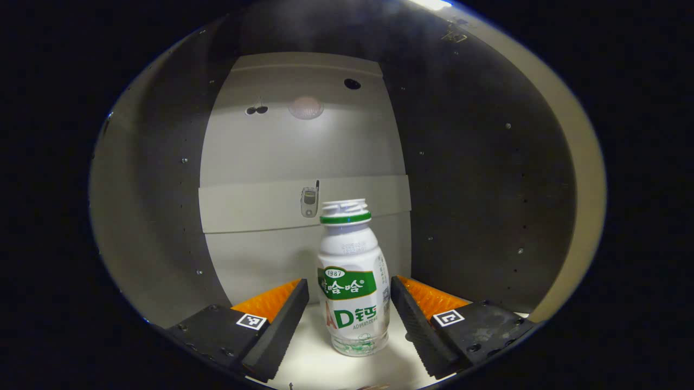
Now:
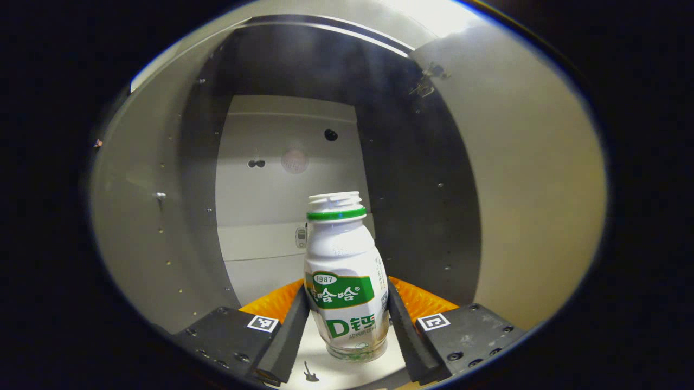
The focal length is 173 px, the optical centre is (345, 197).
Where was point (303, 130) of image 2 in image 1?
[317, 78]
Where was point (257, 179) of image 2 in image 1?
[257, 126]
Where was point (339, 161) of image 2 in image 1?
[363, 109]
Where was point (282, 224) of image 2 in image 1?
[286, 182]
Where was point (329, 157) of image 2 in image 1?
[350, 105]
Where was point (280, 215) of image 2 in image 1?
[282, 170]
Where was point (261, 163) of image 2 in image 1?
[263, 109]
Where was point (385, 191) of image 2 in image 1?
[424, 143]
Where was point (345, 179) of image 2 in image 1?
[371, 129]
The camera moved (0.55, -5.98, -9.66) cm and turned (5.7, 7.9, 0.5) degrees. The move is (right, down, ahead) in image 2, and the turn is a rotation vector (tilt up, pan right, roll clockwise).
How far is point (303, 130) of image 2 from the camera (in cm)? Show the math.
In image 1: (317, 78)
Lens distortion: too large to triangulate
Depth ≈ 37.9 cm
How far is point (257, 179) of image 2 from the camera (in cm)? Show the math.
In image 1: (257, 126)
Lens distortion: too large to triangulate
Depth ≈ 31.0 cm
